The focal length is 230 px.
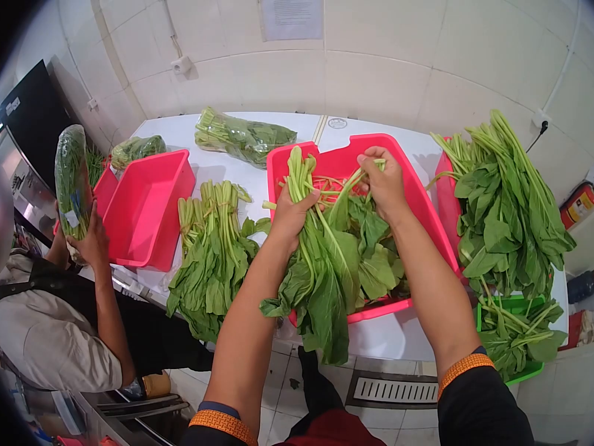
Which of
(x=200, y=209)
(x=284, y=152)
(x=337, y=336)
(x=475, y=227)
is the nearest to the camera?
(x=337, y=336)

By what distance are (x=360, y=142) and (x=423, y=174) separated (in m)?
0.29

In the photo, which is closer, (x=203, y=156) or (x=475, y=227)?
(x=475, y=227)

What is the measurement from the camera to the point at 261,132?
2.184 feet

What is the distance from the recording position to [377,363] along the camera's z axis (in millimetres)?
1132

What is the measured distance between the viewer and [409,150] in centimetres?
74.8

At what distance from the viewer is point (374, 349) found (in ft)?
1.48

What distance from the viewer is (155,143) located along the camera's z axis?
2.340 ft

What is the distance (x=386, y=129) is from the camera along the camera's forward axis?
83.0 cm

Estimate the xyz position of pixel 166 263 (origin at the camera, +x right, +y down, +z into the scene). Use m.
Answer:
(-0.384, 0.116, 0.585)

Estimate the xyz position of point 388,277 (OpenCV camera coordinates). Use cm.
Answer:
(18.8, 11.4, 44.0)

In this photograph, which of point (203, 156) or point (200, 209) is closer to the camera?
point (200, 209)

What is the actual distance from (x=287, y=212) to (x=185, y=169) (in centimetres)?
43.8

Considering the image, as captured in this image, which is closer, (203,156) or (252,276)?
(252,276)

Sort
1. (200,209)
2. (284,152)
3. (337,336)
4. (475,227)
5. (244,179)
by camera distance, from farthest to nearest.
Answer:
(244,179), (200,209), (284,152), (475,227), (337,336)

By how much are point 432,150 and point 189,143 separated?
1.01 metres

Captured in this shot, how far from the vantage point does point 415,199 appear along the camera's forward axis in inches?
18.79

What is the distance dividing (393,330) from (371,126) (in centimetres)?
75.6

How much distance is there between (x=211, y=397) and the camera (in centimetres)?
22.8

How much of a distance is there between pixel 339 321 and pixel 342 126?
0.73m

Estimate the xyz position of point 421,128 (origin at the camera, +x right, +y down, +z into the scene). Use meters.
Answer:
(0.537, -0.420, 0.836)

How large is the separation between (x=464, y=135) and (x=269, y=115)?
2.570 feet

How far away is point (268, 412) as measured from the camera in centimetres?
107.6
